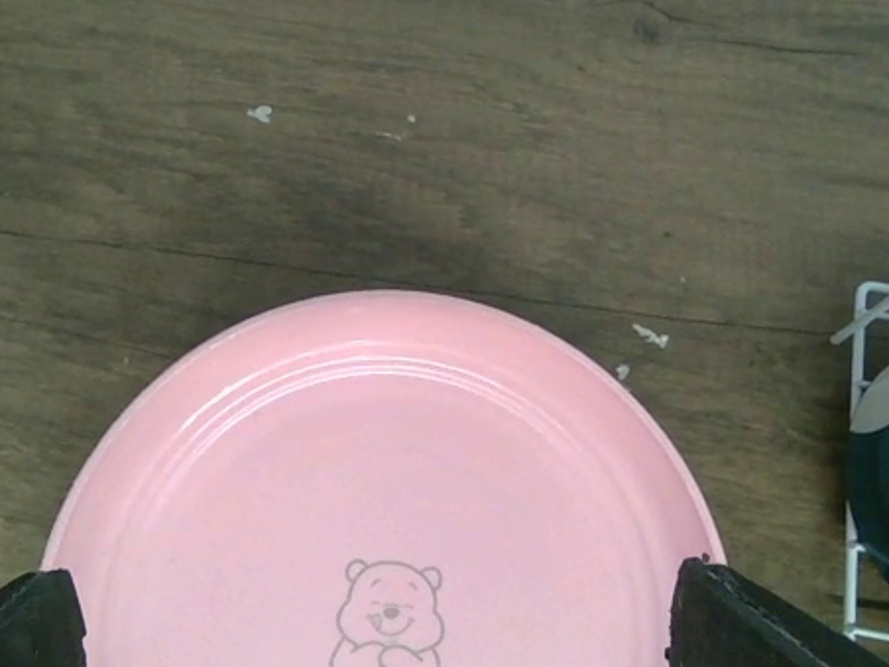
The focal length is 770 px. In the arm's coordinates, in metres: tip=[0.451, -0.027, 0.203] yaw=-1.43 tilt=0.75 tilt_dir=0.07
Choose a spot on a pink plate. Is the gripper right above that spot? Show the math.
Pink plate: pixel (386, 526)
Spot straight below the gripper: (345, 593)
Error right in the image ≈ 0.013 m
Error up in the image ≈ 0.020 m
Image right, in the arm's axes = (cos(yaw), sin(yaw)) = (cos(-1.43), sin(-1.43)) = (0.140, -0.990)
Image up, in the arm's axes = (-sin(yaw), cos(yaw)) = (0.990, 0.140)
Move = error right × image right + error up × image up = 0.013 × (0.140, -0.990) + 0.020 × (0.990, 0.140) = (0.022, -0.010) m
New position = tip + move = (0.451, -0.027) + (0.022, -0.010) = (0.473, -0.037) m
Distance to move = √(0.022² + (-0.010)²) = 0.024 m
Lined up (within 0.02 m)? 0.024 ≥ 0.02, so no
